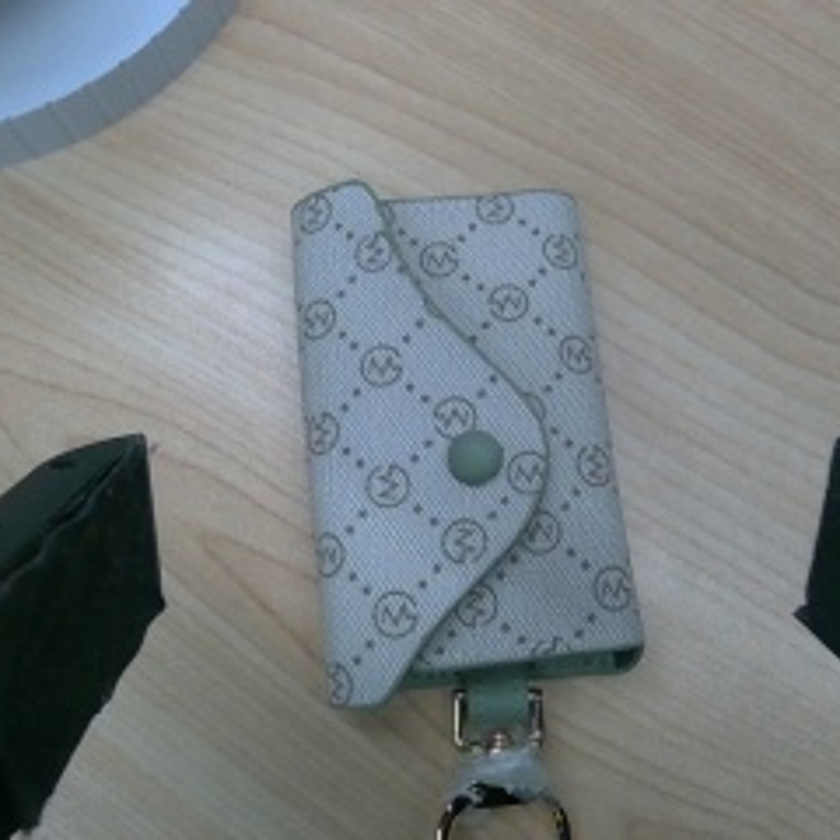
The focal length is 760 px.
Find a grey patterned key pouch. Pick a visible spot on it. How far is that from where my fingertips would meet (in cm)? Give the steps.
Where the fingertips would meet: pixel (475, 463), depth ≈ 11.2 cm
Grey patterned key pouch: pixel (470, 544), depth ≈ 14.5 cm
Ahead = object depth − fingertip depth = 14.5 − 11.2 = 3.3 cm
Right of the fingertips ≈ 0.2 cm
Down from the fingertips ≈ 1.7 cm
Straight-line distance = √(ahead² + right² + down²) = √(3.3² + 0.2² + 1.7²) = 3.7 cm
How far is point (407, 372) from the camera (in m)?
0.154
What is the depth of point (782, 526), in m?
0.171
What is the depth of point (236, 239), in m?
0.187
